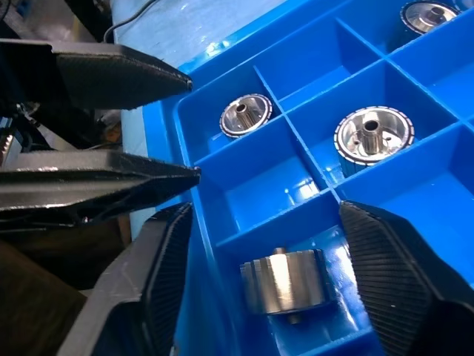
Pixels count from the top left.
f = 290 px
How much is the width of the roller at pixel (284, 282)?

My estimate is 3.3 centimetres.

